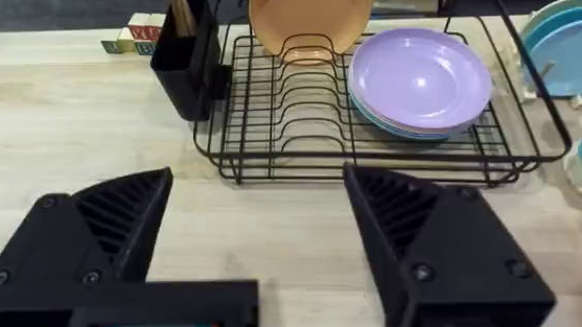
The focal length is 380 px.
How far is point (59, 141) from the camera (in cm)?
56.4
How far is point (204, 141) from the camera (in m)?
0.543
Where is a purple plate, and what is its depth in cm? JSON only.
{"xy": [422, 80], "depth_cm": 51.4}
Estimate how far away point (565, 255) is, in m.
0.419
